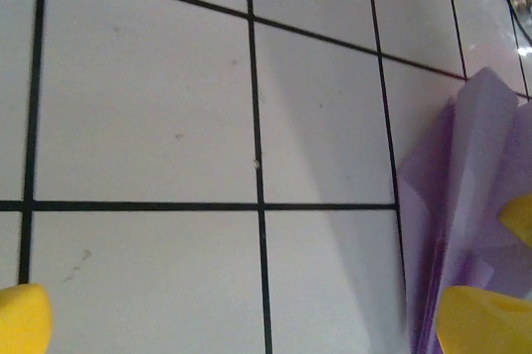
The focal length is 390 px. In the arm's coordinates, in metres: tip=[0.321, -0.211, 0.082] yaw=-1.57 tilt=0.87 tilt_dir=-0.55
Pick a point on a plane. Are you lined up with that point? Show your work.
Plane: at (472, 210)
Going straight down, the gripper lands at: (143, 288)
Offset right in the picture ~ 0.190 m
Offset up in the picture ~ 0.039 m
Picture right, in the arm's axes = (cos(yaw), sin(yaw)) = (cos(-1.57), sin(-1.57)) = (0.001, -1.000)
Picture up, in the arm's axes = (-sin(yaw), cos(yaw)) = (1.000, 0.001)
Move = offset right * picture right + offset up * picture up = 0.190 * (0.001, -1.000) + 0.039 * (1.000, 0.001) = (0.039, -0.190) m
Goal = tip + move = (0.321, -0.211) + (0.039, -0.190) = (0.360, -0.401) m
Length of the move = sqrt(0.039**2 + (-0.190)**2) = 0.194 m
Lined up (within 0.02 m)? 0.194 >= 0.02, so no
